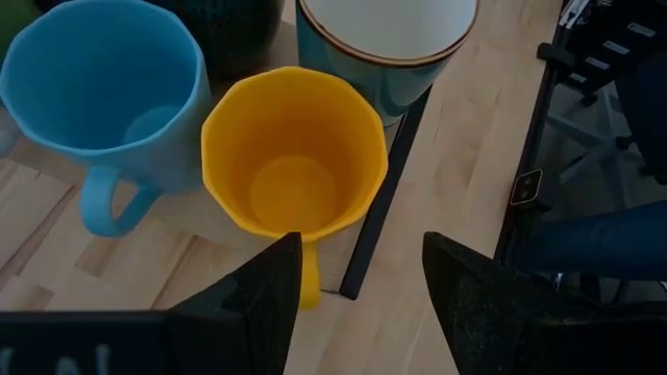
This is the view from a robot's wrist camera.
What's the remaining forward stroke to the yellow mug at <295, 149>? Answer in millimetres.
Around 131 mm to go.
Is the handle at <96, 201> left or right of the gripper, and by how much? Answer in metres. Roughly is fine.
Looks like 0.12 m to the left.
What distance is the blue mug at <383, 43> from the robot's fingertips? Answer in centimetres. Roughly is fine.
The blue mug at <383, 43> is 10 cm away.
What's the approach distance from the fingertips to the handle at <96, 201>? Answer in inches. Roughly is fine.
It's 2 in.
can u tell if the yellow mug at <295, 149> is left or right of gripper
Should be left.
